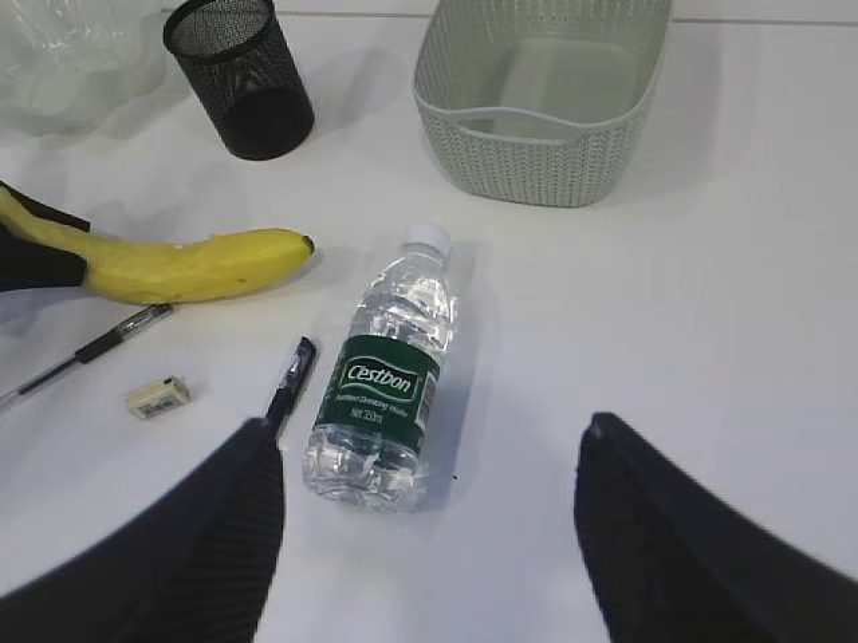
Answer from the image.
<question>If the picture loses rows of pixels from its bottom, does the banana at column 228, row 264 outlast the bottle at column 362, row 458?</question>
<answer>yes</answer>
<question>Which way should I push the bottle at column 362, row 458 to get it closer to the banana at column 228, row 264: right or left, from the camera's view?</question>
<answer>left</answer>
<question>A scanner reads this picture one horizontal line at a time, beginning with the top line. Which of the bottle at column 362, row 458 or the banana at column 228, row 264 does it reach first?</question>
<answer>the banana</answer>
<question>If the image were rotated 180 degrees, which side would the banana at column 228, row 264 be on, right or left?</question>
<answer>right</answer>
